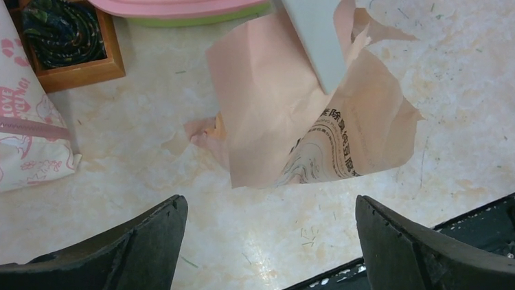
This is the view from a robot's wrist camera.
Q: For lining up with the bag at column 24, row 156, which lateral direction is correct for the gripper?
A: Left.
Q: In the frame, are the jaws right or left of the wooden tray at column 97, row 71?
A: Right.
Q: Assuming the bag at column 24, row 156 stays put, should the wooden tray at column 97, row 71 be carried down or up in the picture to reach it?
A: Down.
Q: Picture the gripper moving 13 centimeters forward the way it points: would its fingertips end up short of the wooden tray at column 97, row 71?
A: Yes.
